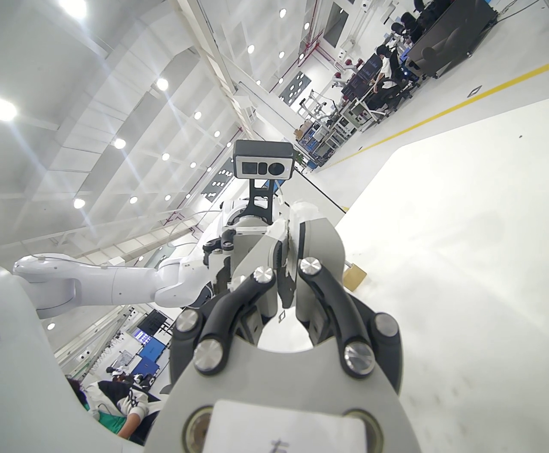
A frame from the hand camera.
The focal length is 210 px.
Q: Which is closer to the camera if you compare point (438, 59) and the small tan block seen at (354, 277)?
a. the small tan block seen at (354, 277)
b. point (438, 59)
A: a
Q: distance from point (194, 197) to the small tan block seen at (354, 277)?
a. 484 centimeters
b. 340 centimeters
c. 689 centimeters
A: c
Q: Which is nearest the camera out of point (418, 241) and point (430, 84)?
a. point (418, 241)
b. point (430, 84)
A: a
Q: Of point (484, 318) and point (476, 70), which sits deeper in the scene?
a. point (484, 318)
b. point (476, 70)
A: b
Q: Answer this for the image: point (194, 197) closer to the camera than point (458, 101)?
a. Yes
b. No
A: b
Q: Tell me the distance between point (430, 84) and point (458, 101).
a. 157 centimeters
b. 98 centimeters
A: a
